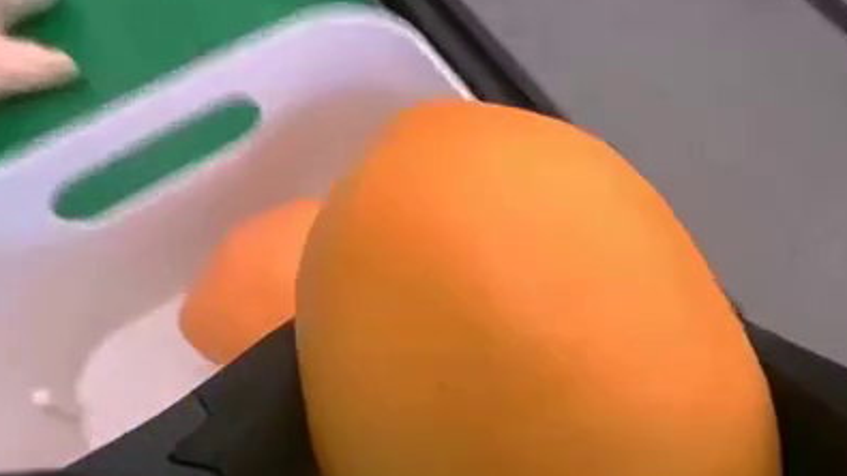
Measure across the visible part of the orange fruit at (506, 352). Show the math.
Actual span ~ 5.1 cm
Opposite edges: (299, 352), (753, 352)
Span in pixels = 753 - 299 = 454 px
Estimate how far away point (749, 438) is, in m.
0.072
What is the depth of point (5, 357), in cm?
17.8
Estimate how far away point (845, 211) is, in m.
1.199
